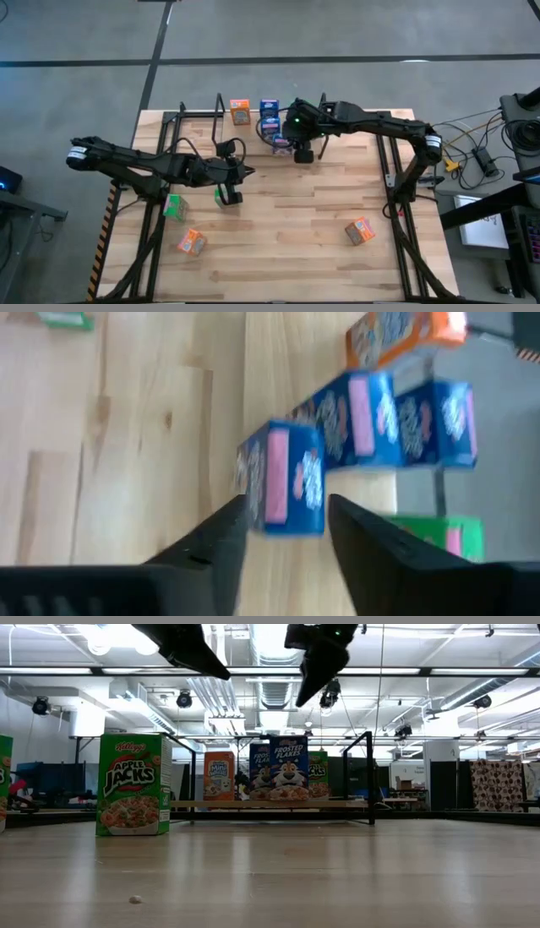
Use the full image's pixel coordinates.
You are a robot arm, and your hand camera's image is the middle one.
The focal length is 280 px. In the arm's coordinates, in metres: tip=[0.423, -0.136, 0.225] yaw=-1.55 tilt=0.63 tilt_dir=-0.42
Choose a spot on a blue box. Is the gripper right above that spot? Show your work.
Blue box: pixel (283, 477)
Where the gripper would land: (255, 513)
Error right in the picture ~ 0.013 m
Error up in the picture ~ 0.022 m
Picture right, in the arm's axes = (cos(yaw), sin(yaw)) = (cos(-1.55), sin(-1.55)) = (0.021, -1.000)
Picture up, in the arm's axes = (-sin(yaw), cos(yaw)) = (1.000, 0.021)
Move = error right * picture right + error up * picture up = 0.013 * (0.021, -1.000) + 0.022 * (1.000, 0.021) = (0.022, -0.013) m
Goal = tip + move = (0.423, -0.136) + (0.022, -0.013) = (0.445, -0.149) m
Distance to move = sqrt(0.022**2 + (-0.013)**2) = 0.026 m
Lined up (within 0.02 m)? 0.026 >= 0.02, so no
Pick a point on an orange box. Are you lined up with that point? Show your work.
Orange box: pixel (405, 332)
Where the gripper would land: (255, 513)
Error right in the picture ~ 0.149 m
Error up in the picture ~ 0.171 m
Picture right, in the arm's axes = (cos(yaw), sin(yaw)) = (cos(-1.55), sin(-1.55)) = (0.021, -1.000)
Picture up, in the arm's axes = (-sin(yaw), cos(yaw)) = (1.000, 0.021)
Move = error right * picture right + error up * picture up = 0.149 * (0.021, -1.000) + 0.171 * (1.000, 0.021) = (0.174, -0.145) m
Goal = tip + move = (0.423, -0.136) + (0.174, -0.145) = (0.597, -0.281) m
Distance to move = sqrt(0.174**2 + (-0.145)**2) = 0.226 m
Lined up (within 0.02 m)? 0.226 >= 0.02, so no
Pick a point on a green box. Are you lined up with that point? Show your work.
Green box: pixel (439, 536)
Where the gripper would land: (255, 513)
Error right in the picture ~ 0.149 m
Error up in the picture ~ -0.017 m
Picture right, in the arm's axes = (cos(yaw), sin(yaw)) = (cos(-1.55), sin(-1.55)) = (0.021, -1.000)
Picture up, in the arm's axes = (-sin(yaw), cos(yaw)) = (1.000, 0.021)
Move = error right * picture right + error up * picture up = 0.149 * (0.021, -1.000) + (-0.017) * (1.000, 0.021) = (-0.014, -0.149) m
Goal = tip + move = (0.423, -0.136) + (-0.014, -0.149) = (0.409, -0.285) m
Distance to move = sqrt((-0.014)**2 + (-0.149)**2) = 0.150 m
Lined up (within 0.02 m)? 0.150 >= 0.02, so no
